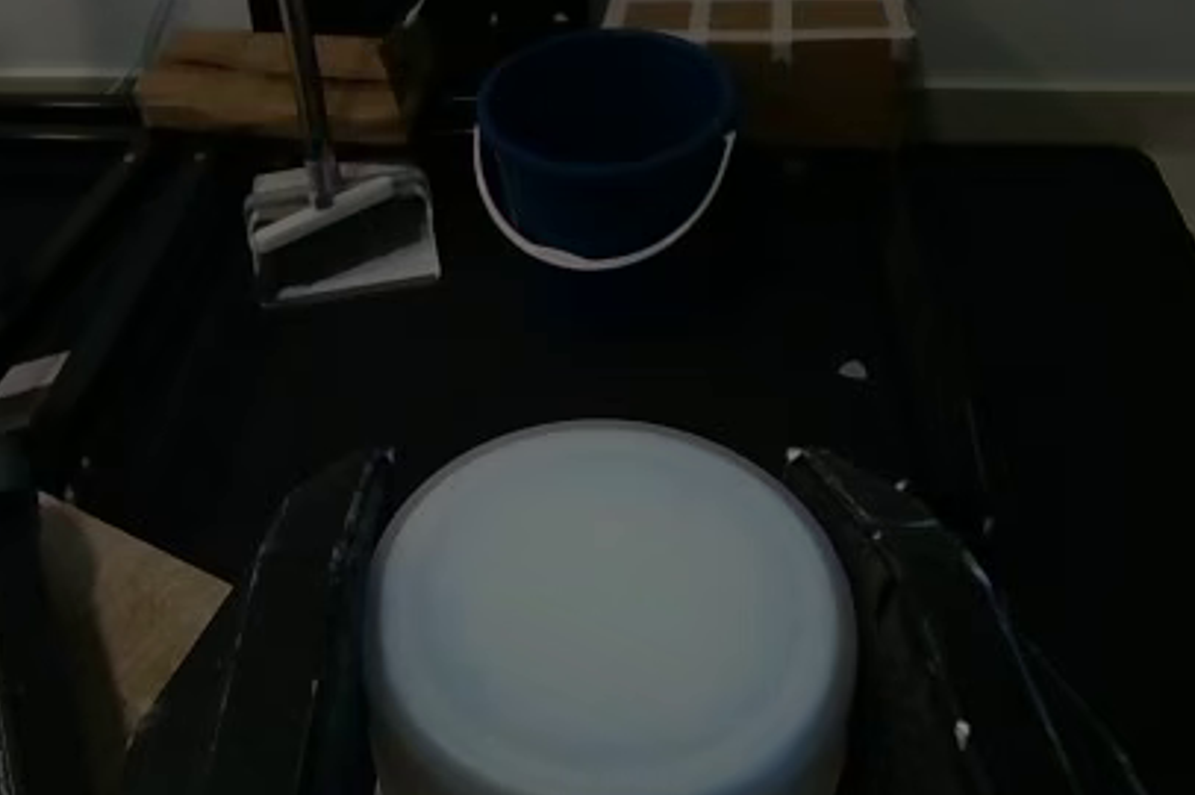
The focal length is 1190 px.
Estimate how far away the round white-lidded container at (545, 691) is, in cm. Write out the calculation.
Actual size ≈ 3.1 cm
Endpoints: (372, 691), (849, 691)
Apparent size = 849 − 372 = 477 px
Distance = focal length × actual size / apparent size = 1190 × 3.1 / 477 = 7.7 cm
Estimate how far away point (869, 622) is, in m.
0.080
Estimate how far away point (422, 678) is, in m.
0.077
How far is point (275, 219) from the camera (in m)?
1.351
